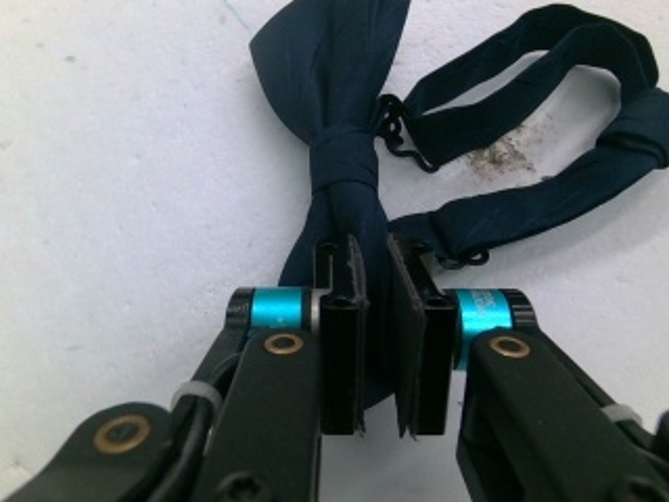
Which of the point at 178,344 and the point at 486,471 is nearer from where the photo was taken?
the point at 486,471

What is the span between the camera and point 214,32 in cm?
15.9

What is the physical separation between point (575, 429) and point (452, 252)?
0.047m

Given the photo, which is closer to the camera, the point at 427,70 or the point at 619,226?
the point at 619,226

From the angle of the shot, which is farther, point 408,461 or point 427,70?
point 427,70

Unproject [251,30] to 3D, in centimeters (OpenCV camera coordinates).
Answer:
(-2.9, -7.7, 15.7)

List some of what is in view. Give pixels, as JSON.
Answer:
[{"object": "dark blue bow tie", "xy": [343, 157]}]

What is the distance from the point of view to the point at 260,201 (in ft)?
0.436

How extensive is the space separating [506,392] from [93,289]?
114 mm

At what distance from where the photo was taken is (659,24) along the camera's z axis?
14.3cm

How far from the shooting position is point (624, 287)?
0.380ft

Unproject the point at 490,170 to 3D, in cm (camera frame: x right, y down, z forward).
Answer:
(4.3, -2.2, 12.5)

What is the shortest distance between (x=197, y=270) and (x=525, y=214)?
0.086 m

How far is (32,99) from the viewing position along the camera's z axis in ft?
0.509

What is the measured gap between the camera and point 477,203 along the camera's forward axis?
9.6cm

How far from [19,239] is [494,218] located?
13.6 cm

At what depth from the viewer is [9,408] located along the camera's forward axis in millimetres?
118

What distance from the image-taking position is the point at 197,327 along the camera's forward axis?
12.1 centimetres
